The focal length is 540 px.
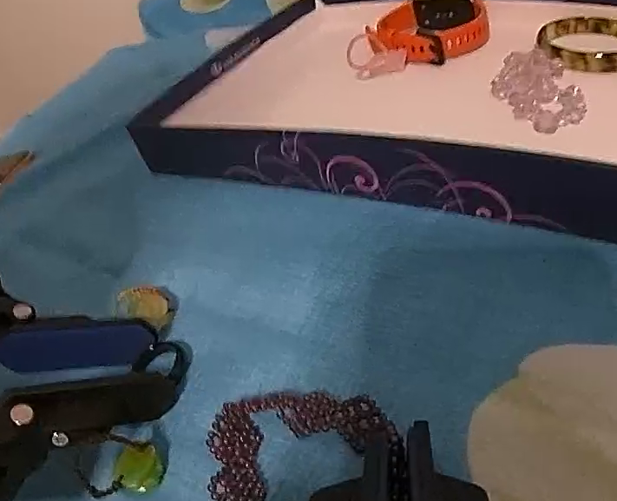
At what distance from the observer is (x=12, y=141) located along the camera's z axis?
0.449 metres

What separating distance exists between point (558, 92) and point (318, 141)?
0.370ft

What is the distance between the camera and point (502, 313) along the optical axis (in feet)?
0.477

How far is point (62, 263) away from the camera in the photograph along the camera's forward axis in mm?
251

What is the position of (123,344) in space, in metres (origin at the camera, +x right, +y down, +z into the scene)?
(-0.065, 0.031, 0.176)

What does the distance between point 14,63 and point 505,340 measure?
1093 mm

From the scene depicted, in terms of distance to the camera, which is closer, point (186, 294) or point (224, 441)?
point (224, 441)

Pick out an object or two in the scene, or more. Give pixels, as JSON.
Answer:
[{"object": "purple bracelet", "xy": [251, 458]}]

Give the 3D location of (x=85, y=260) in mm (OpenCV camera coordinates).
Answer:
(-109, 3, 244)

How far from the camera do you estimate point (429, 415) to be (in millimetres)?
130

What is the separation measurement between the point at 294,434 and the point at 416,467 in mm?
50

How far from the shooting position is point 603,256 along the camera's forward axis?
147 millimetres

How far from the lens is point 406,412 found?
5.24 inches

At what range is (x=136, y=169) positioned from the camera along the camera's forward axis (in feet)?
0.977

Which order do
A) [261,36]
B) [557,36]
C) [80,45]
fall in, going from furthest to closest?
1. [80,45]
2. [261,36]
3. [557,36]

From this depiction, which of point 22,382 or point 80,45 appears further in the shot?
point 80,45

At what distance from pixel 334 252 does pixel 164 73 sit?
0.306 metres

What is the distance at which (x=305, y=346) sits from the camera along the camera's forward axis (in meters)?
0.161
